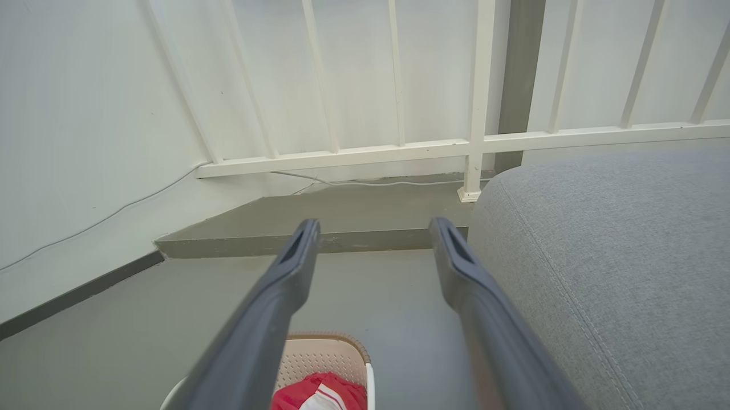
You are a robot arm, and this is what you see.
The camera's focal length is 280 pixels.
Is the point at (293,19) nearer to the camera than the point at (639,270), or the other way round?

point at (639,270)

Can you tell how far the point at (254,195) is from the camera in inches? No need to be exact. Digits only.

41

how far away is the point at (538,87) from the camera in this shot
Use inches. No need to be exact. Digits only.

33

